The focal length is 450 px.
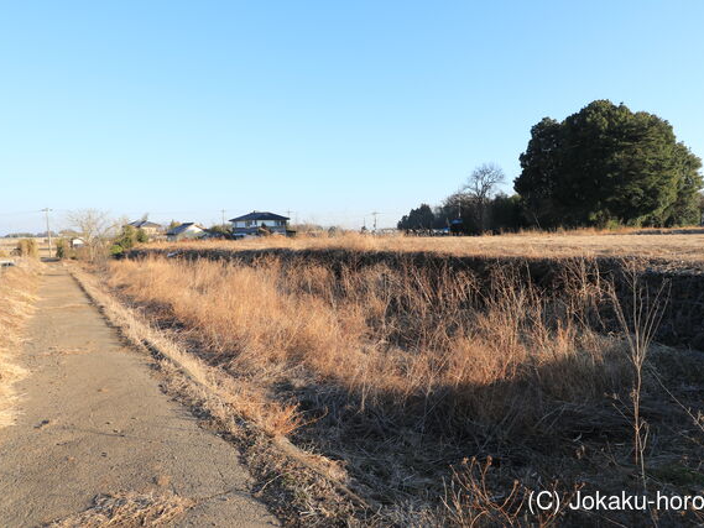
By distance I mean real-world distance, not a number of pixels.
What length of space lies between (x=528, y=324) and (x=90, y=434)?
17.5 feet

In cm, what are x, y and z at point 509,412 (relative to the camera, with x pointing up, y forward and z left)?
(-128, 384, -135)

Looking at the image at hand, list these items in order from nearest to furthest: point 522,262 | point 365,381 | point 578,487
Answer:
point 578,487, point 365,381, point 522,262

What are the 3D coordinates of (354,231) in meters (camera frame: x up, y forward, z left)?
(1.06, 14.90, -0.09)

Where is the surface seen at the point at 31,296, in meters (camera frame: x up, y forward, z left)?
(-1.11, 15.80, 10.97)

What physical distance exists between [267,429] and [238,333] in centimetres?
373

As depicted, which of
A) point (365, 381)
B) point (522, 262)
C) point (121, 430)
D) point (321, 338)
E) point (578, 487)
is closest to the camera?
point (578, 487)

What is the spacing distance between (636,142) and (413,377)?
30.3 m

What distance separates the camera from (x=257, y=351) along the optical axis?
6.31m

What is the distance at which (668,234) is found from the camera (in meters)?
17.5

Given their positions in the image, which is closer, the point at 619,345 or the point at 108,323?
the point at 619,345

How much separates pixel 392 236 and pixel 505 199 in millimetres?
26685

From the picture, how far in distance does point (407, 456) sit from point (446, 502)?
0.80 metres

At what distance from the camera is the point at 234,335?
7.34m

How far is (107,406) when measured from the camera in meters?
4.61

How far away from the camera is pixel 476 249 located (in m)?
9.95

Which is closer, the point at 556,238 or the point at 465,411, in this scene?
the point at 465,411

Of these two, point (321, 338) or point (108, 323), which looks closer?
point (321, 338)

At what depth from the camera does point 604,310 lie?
245 inches

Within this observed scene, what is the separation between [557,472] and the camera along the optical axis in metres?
3.16

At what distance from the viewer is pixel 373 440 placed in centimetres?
386

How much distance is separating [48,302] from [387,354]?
13.7 meters

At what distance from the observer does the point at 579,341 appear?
5.29m
